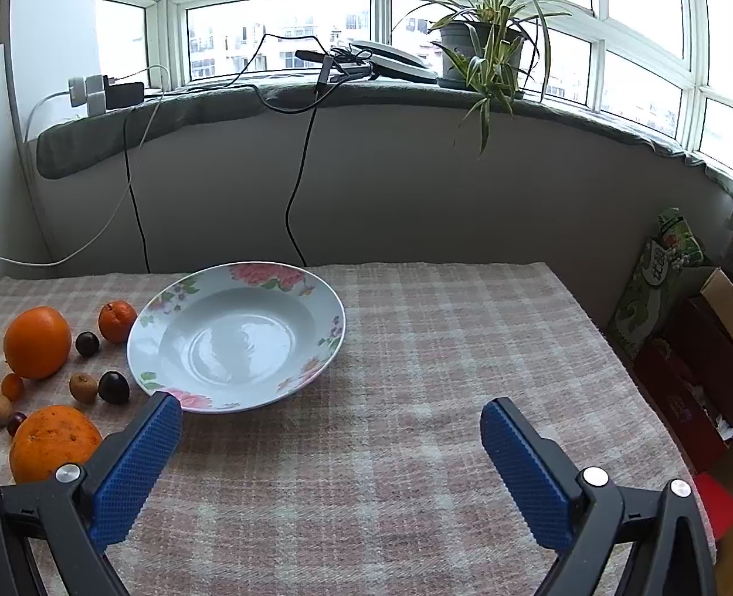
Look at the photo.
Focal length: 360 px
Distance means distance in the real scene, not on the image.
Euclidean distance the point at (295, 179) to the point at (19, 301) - 43.2 centimeters.
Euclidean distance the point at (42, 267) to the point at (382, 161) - 63.4 centimeters.
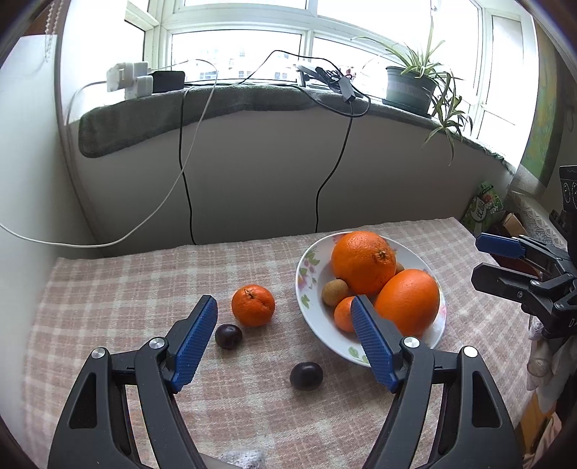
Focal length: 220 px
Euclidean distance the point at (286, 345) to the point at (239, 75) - 115.7 centimeters.
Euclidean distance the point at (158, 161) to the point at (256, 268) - 24.4 centimeters.
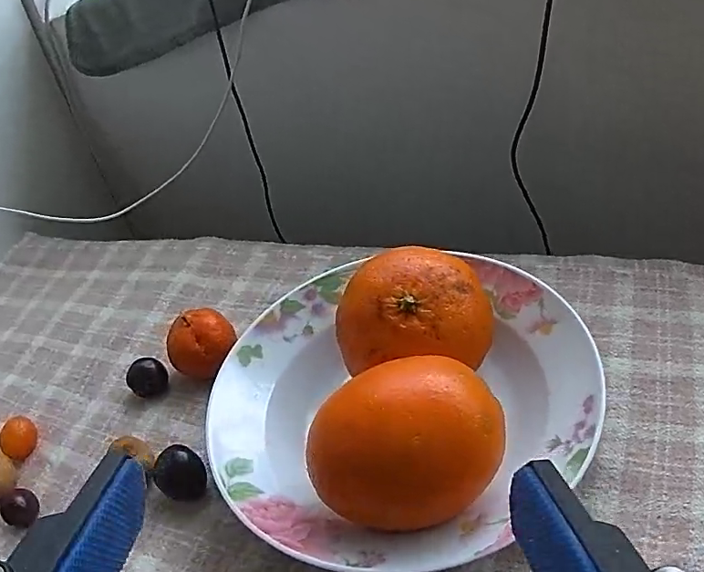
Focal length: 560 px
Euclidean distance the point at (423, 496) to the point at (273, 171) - 39.6 centimeters.
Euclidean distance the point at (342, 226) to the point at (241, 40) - 19.9 centimeters.
